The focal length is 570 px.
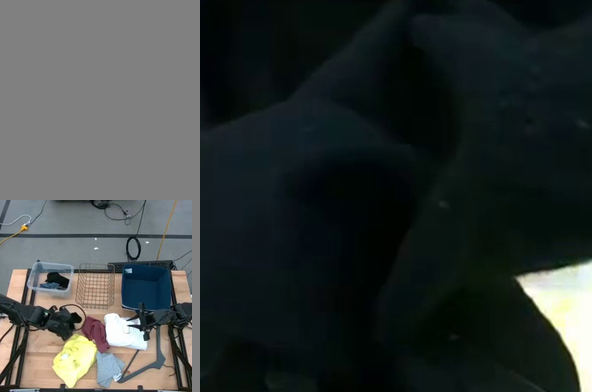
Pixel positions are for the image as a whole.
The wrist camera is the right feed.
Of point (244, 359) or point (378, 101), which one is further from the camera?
point (378, 101)

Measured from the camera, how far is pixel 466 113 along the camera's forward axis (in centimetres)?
8.6

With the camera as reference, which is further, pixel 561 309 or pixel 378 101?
pixel 561 309

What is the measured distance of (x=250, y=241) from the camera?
0.255ft

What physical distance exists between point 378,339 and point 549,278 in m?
0.159

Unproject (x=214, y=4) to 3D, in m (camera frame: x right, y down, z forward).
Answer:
(-0.035, -0.037, 0.104)

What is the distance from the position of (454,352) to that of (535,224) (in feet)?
0.082

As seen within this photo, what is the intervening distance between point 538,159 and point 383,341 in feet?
0.110

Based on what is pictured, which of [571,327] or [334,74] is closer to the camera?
[334,74]

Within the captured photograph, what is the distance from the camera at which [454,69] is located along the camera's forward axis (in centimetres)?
8.9

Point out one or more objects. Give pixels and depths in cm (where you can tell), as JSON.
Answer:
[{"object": "bunched wad", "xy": [411, 268], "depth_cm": 8.3}, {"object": "black cloth", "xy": [446, 127]}]

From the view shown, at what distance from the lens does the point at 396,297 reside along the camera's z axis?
8.2 cm

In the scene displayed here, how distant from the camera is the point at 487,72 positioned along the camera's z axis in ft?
0.285

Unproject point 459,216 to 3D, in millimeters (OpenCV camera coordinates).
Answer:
(8, 3, 83)

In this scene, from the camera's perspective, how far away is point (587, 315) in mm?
219

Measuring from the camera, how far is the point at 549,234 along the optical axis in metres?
0.089

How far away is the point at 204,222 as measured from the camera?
0.078 m
